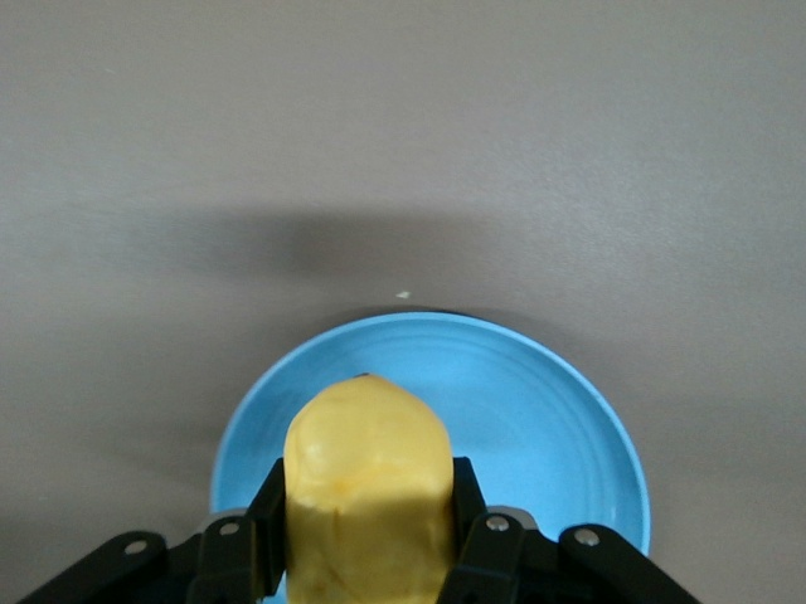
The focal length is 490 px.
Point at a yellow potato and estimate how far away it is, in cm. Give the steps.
Pixel: (368, 447)
Edges: (287, 491), (452, 488)
Size in pixels = √((452 - 287)² + (491 - 488)²) = 165 px
True size ≈ 4.5 cm
Depth = focal length × true size / size in pixels = 490 × 4.5 / 165 = 13.4 cm
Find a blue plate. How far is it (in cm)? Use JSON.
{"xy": [549, 449], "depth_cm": 23.1}
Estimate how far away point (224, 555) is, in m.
0.10
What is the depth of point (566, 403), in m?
0.22
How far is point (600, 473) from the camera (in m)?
0.22
